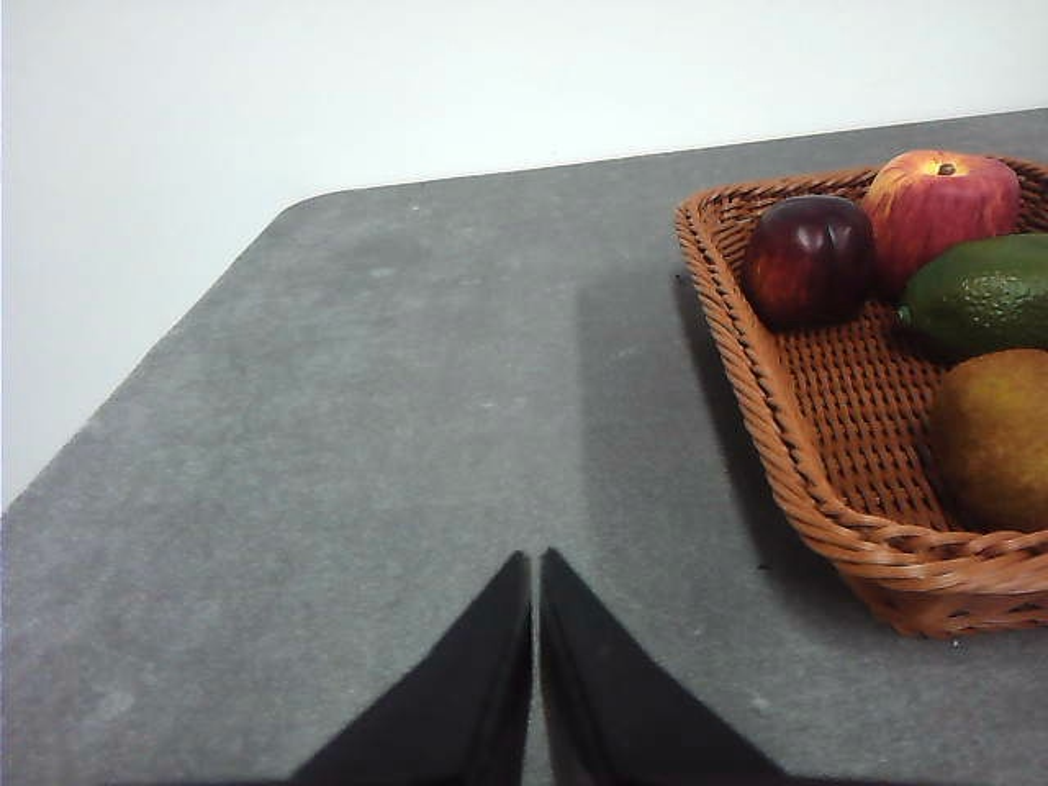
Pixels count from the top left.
Prompt: the dark purple fruit, width
A rough figure will do.
Response: 0.06 m

Prompt: What's the distance from my viewpoint to the golden fruit? A rough figure will do.
Response: 0.24 m

Prompt: How far into the scene is the dark purple fruit, counting from the camera? A rough figure will do.
Response: 0.35 m

